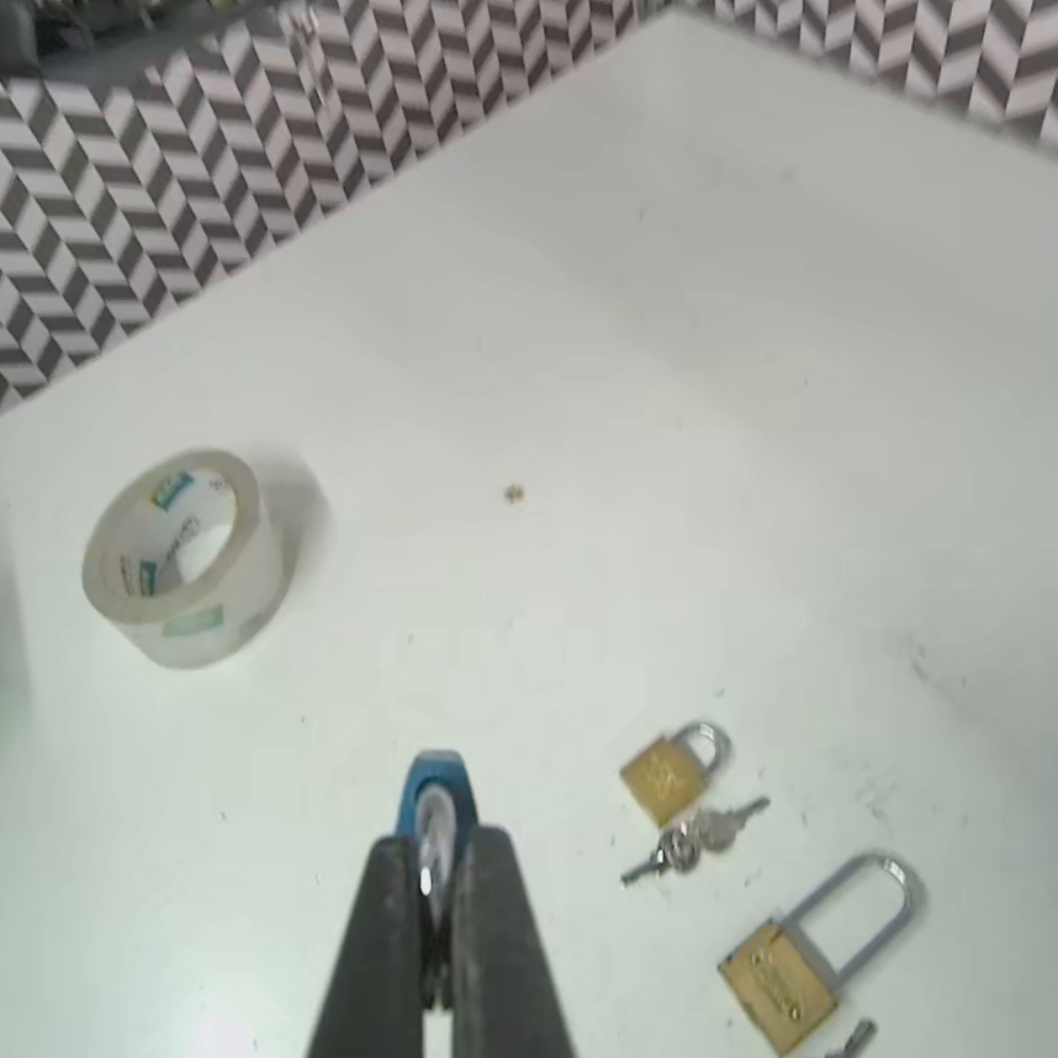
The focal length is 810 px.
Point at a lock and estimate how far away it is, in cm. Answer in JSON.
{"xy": [786, 984], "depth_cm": 27.6}
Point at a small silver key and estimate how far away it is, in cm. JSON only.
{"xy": [678, 851], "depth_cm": 31.9}
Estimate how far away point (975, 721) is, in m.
0.317
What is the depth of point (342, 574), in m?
0.449
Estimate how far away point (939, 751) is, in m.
0.316
